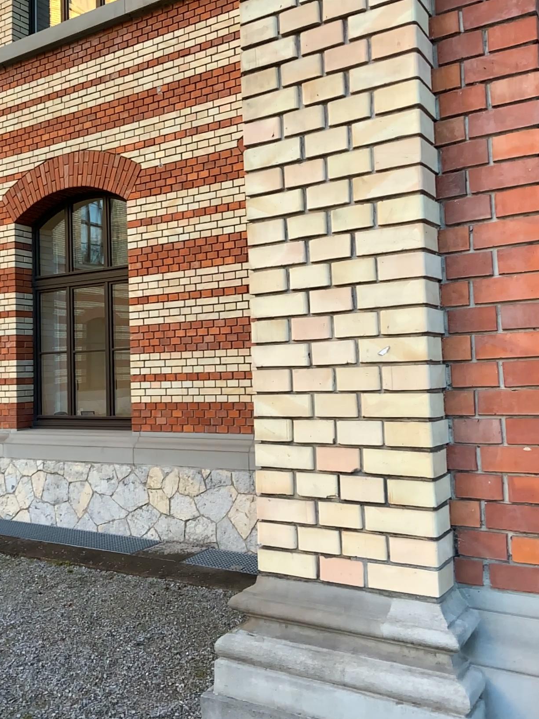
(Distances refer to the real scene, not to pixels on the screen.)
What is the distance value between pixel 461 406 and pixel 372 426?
233 mm

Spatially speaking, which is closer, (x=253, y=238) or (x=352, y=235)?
(x=352, y=235)

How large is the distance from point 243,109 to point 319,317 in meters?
0.66

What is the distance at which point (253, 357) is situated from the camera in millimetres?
1973

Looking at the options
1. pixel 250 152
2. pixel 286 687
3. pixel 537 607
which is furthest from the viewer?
pixel 250 152

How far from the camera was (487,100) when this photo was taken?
1.74 m

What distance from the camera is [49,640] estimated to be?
4230mm

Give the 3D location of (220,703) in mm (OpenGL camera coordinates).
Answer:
(-129, -906, -1887)

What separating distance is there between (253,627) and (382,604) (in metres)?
0.38

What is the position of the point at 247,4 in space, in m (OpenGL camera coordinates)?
(-0.06, 1.02, -1.96)

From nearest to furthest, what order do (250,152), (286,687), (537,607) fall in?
(537,607), (286,687), (250,152)

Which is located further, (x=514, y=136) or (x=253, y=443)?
(x=253, y=443)

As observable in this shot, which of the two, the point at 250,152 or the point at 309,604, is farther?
the point at 250,152

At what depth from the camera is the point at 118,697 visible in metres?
3.57

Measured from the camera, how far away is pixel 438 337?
5.81 feet

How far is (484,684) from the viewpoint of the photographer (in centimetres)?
166

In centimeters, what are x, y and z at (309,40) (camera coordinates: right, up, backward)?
(11, 86, -185)

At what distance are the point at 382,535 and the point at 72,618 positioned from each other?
3439 millimetres

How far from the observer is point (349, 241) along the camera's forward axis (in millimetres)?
1801

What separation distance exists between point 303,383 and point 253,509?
0.39 m

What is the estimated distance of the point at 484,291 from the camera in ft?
5.76

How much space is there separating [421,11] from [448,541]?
54.0 inches

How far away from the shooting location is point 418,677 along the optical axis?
1634mm
